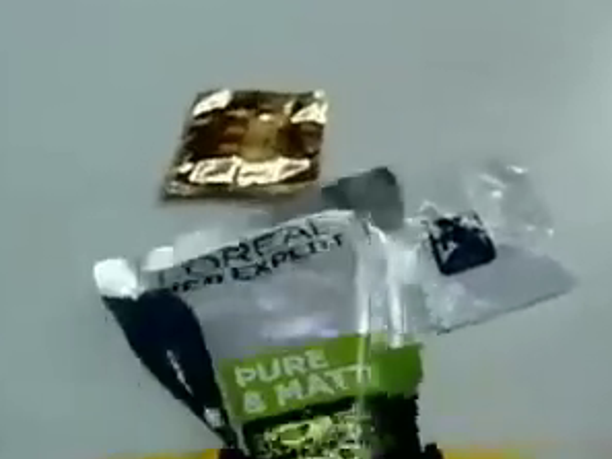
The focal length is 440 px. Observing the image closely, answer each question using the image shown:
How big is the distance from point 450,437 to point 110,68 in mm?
249

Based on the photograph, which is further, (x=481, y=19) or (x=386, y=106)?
(x=481, y=19)

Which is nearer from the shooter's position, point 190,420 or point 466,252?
point 190,420

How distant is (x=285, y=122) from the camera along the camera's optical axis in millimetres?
190

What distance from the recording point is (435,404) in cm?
12.7

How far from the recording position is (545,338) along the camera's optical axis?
136 mm

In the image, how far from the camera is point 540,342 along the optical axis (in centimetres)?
13.5

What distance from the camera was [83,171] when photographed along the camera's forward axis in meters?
0.184

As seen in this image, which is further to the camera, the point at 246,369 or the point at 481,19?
the point at 481,19

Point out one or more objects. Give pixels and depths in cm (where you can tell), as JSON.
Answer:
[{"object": "gold sachet", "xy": [246, 143], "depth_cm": 18.4}, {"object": "clear sachet", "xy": [479, 252]}]

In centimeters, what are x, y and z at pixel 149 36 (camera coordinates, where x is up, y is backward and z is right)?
(12.1, -24.0, -9.7)

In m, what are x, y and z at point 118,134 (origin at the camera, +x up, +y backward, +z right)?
(0.047, -0.195, -0.091)

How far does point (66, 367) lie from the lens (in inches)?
5.35

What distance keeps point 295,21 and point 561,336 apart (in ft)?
0.705

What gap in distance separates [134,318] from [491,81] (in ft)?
0.662

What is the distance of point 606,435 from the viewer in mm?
115

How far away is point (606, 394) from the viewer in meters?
0.123

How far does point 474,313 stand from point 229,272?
0.281 ft
